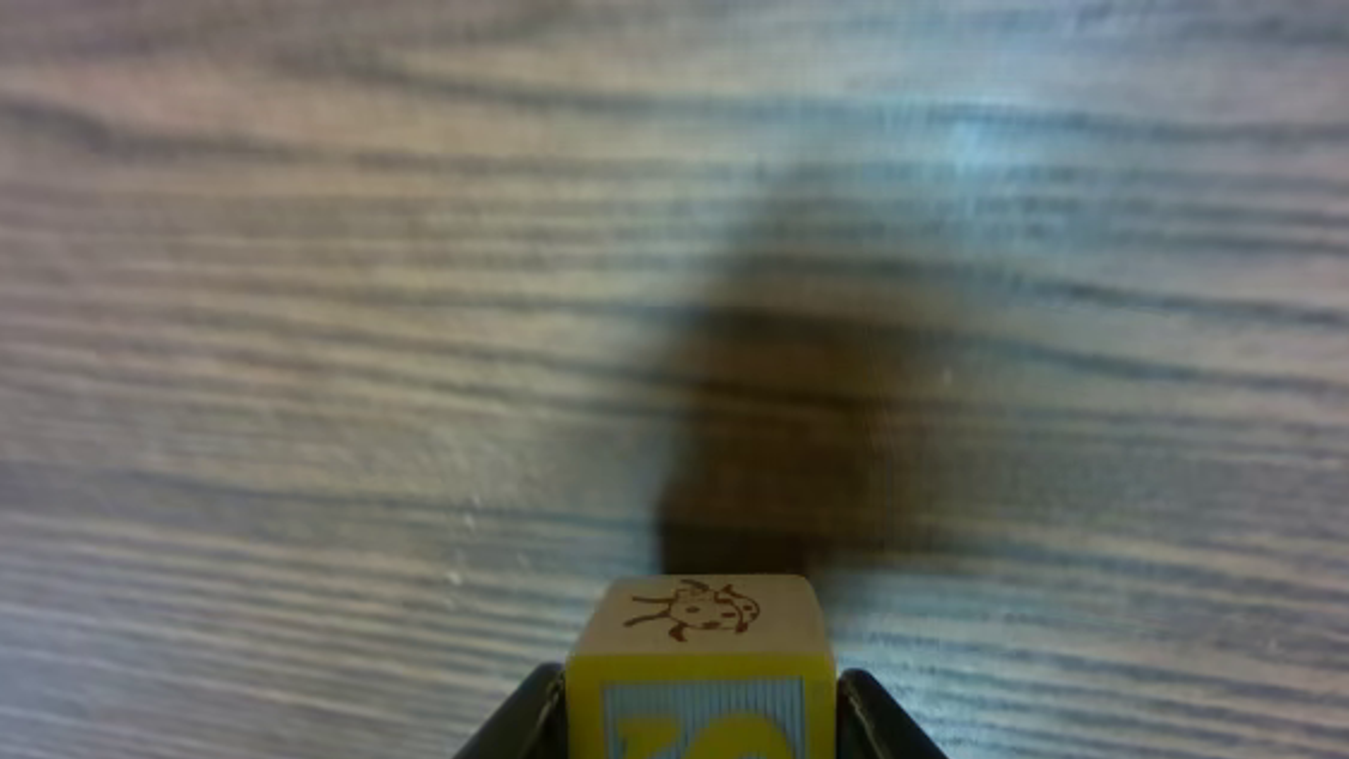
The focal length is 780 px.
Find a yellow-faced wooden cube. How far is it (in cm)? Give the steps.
Pixel: (700, 671)
Endpoints: (569, 718), (835, 718)
Apparent size = 835 - 569 = 266 px
True size ≈ 2.9 cm
Depth = focal length * true size / apparent size = 780 * 2.9 / 266 = 8.5 cm
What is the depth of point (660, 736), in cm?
8.4
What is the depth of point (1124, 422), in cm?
11.1
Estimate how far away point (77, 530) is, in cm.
14.9
